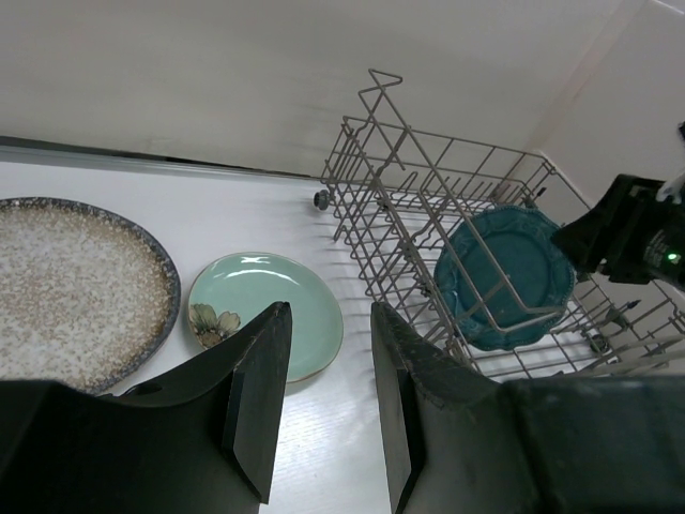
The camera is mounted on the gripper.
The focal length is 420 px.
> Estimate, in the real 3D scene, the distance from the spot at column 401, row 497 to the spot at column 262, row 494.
about 3.9 cm
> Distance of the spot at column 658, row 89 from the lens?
about 75.6 cm
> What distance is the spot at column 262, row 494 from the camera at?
about 10.1 cm
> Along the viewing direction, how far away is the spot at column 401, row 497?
about 8.0 cm
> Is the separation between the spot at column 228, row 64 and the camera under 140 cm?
yes
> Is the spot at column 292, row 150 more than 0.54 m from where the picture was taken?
yes
